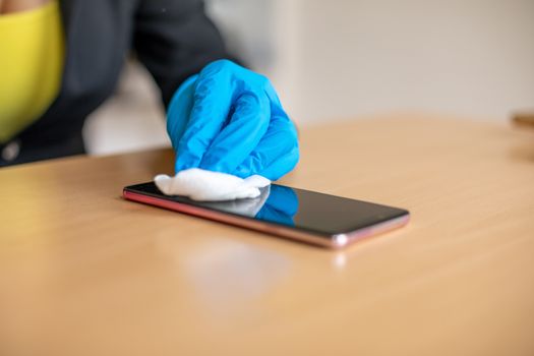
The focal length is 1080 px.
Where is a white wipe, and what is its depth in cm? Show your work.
Position in the image: (210, 185)
Endpoints: (154, 181), (269, 184)
Apparent size = √((269 - 154)² + (184 - 181)²) = 115 px
Real size ≈ 6.8 cm
Depth = focal length × real size / apparent size = 1080 × 6.8 / 115 = 63.9 cm
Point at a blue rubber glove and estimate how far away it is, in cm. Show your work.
Position in the image: (231, 124)
Endpoints: (174, 96), (298, 157)
Apparent size = √((298 - 174)² + (157 - 96)²) = 138 px
Real size ≈ 9.1 cm
Depth = focal length × real size / apparent size = 1080 × 9.1 / 138 = 71.2 cm
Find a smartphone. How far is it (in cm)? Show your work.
Position in the image: (286, 213)
Endpoints: (123, 194), (406, 223)
Apparent size = √((406 - 123)² + (223 - 194)²) = 284 px
Real size ≈ 16.4 cm
Depth = focal length × real size / apparent size = 1080 × 16.4 / 284 = 62.4 cm
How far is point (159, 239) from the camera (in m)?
0.596
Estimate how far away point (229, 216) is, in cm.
61.9
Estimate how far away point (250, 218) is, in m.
0.610
